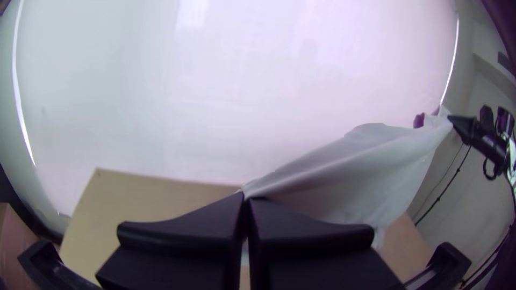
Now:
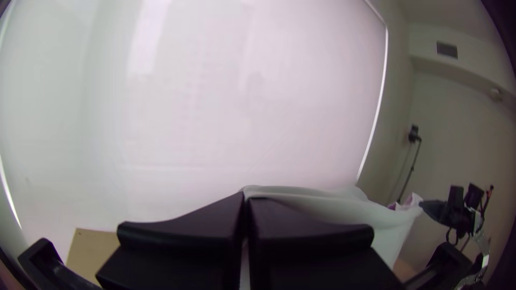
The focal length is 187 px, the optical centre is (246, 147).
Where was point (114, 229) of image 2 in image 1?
[144, 172]
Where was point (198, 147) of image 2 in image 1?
[270, 79]
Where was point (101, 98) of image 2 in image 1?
[150, 5]
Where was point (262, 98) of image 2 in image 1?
[350, 39]
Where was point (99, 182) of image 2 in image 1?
[132, 111]
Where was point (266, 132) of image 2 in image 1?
[349, 80]
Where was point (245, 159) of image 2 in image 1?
[322, 106]
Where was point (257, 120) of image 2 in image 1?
[342, 63]
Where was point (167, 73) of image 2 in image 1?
out of view
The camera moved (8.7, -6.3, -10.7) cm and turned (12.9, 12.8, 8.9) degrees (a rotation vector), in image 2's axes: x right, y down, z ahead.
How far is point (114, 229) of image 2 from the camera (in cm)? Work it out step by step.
Same point in image 1: (144, 172)
Lens distortion: too large to triangulate
Depth: about 47.2 cm
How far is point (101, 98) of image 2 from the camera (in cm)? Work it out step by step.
Same point in image 1: (150, 5)
Lens distortion: too large to triangulate
Depth: about 36.0 cm
